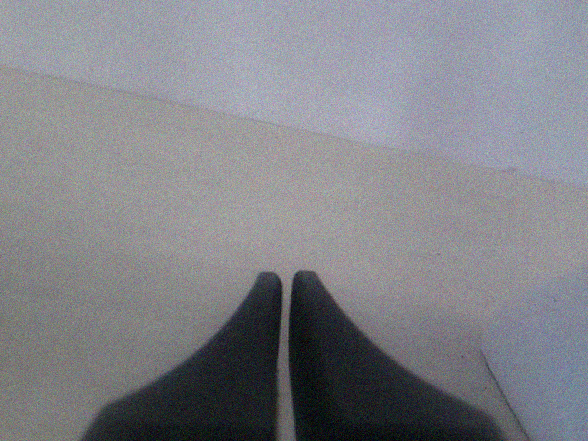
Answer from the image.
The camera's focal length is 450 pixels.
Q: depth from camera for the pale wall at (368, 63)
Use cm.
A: Estimated at 60.4 cm.
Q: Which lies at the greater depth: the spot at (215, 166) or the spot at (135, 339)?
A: That's the spot at (215, 166).
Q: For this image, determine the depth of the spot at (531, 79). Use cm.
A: Close to 60.9 cm.
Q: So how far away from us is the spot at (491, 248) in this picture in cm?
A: The depth is 47.4 cm.
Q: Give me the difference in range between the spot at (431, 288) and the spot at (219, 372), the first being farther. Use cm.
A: Depth difference is 32.2 cm.
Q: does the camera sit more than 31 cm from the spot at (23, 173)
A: Yes
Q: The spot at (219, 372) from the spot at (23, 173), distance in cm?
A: 42.7 cm or so.
